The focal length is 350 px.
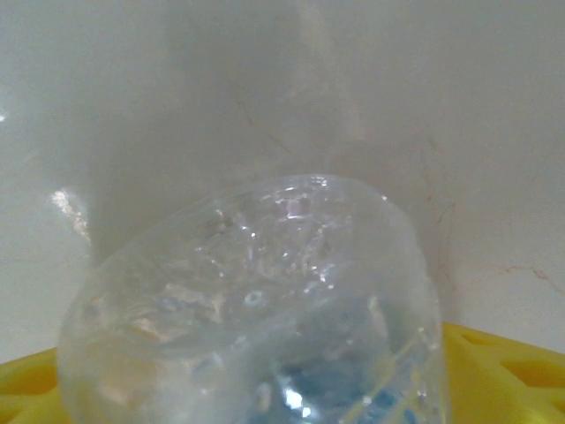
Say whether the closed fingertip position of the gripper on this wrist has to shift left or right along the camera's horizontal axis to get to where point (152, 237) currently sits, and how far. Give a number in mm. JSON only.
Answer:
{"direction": "left", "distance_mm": 35}

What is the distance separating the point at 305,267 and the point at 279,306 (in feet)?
0.040

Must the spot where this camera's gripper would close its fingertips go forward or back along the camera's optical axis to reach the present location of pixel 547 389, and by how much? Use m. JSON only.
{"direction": "back", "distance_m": 0.034}

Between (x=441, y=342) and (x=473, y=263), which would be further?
(x=473, y=263)

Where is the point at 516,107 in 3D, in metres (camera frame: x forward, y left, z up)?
(0.090, -0.061, 0.027)

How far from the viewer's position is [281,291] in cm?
9.0

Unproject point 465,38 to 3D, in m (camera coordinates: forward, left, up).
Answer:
(0.082, -0.043, 0.041)

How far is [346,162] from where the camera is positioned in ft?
0.297

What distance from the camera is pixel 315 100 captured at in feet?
0.272

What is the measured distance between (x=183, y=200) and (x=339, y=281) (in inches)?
1.81

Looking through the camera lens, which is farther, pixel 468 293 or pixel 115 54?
pixel 468 293

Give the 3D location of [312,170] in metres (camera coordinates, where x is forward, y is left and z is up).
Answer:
(0.090, -0.008, 0.010)

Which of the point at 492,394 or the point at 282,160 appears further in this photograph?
the point at 282,160

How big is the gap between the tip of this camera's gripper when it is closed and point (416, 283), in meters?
0.043

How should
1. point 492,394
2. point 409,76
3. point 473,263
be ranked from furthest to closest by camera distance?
point 473,263 > point 409,76 > point 492,394

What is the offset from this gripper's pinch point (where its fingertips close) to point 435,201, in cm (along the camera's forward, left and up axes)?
(0.6, -4.2, 3.8)

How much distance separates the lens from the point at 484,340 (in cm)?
7.8

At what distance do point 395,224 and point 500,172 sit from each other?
0.112ft

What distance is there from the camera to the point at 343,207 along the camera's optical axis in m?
0.089

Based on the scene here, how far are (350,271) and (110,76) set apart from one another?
7.4 cm

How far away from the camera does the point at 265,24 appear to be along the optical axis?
0.075m

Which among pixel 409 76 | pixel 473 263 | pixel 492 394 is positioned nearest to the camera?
pixel 492 394

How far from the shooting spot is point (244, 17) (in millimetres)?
74

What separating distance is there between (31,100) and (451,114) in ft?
0.325

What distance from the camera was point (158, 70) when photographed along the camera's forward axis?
0.076 m

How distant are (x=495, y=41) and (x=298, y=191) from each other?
0.196ft

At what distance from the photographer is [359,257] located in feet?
0.306
